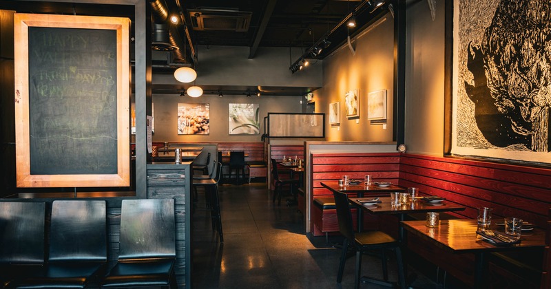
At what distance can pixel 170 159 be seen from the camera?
629cm

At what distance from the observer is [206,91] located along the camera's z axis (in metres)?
11.6

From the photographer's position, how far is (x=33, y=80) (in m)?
2.73

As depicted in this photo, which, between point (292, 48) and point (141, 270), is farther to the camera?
point (292, 48)

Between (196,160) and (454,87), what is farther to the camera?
(196,160)

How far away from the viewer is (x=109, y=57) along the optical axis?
9.07 feet

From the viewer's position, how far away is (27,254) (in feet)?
8.30

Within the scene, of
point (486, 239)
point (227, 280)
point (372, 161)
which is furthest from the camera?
point (372, 161)

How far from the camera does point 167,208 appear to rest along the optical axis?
8.73ft

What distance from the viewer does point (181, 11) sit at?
18.1 feet

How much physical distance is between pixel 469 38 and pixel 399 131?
1753mm

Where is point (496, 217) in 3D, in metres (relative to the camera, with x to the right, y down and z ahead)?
(2.15, 0.71, 3.44)

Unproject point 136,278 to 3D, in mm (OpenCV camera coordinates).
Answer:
(-887, 856, 2258)

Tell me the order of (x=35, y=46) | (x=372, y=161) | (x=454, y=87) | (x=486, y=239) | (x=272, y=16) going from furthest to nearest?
(x=272, y=16) → (x=372, y=161) → (x=454, y=87) → (x=35, y=46) → (x=486, y=239)

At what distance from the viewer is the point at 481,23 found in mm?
3805

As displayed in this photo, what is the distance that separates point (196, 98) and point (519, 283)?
10729mm

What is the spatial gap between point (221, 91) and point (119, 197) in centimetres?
920

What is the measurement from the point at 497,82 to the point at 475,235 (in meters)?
1.92

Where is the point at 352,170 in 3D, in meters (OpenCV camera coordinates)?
(1.14, 0.39, 5.20)

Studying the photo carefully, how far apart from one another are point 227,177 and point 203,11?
630 cm

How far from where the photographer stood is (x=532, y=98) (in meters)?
3.16

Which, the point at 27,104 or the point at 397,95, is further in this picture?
the point at 397,95

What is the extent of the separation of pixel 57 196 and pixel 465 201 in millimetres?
4053
